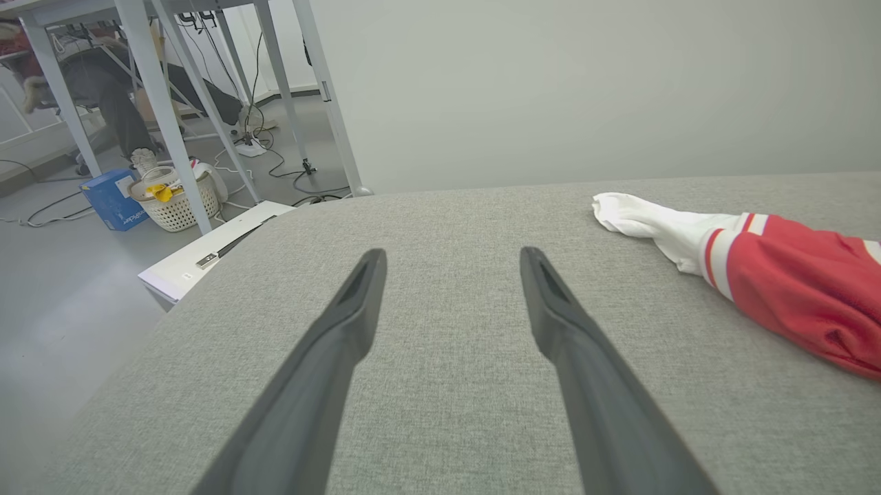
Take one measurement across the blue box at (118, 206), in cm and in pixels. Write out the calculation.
Actual span ~ 20.8 cm
Edge pixels: (103, 174), (129, 228)
Apparent span = sqrt((129 - 103)**2 + (228 - 174)**2) = 60 px
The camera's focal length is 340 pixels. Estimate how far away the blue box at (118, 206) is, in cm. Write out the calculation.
Depth = focal length * actual span / apparent span = 340 * 20.8 / 60 = 117.9 cm
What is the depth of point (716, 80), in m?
0.45
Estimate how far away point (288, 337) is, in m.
0.23
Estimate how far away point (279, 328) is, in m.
0.24
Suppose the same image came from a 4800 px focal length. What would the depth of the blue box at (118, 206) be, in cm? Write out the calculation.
Depth = focal length * actual span / apparent span = 4800 * 20.8 / 60 = 1664.0 cm
